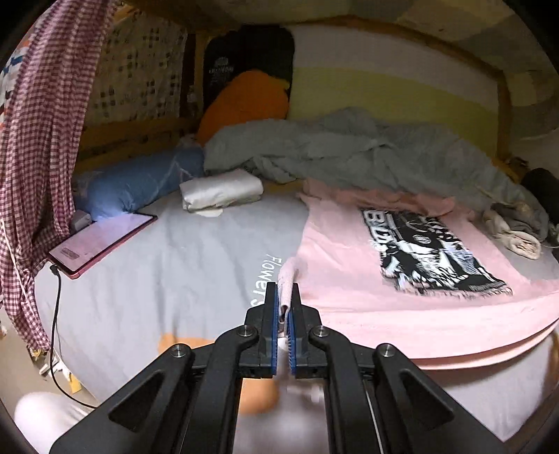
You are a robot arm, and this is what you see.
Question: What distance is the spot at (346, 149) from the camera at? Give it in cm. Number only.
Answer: 68.8

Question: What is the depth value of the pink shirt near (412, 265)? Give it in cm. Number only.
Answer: 28.0

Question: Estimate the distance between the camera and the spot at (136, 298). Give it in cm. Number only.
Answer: 20.9

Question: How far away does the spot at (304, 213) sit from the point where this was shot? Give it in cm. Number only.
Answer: 44.5

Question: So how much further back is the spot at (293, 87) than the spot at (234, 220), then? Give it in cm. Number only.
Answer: 56.4

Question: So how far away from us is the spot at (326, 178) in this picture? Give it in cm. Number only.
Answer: 66.4

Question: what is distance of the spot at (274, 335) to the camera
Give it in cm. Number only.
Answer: 7.7

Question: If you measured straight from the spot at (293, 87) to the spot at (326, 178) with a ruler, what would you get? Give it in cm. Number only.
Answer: 68.4

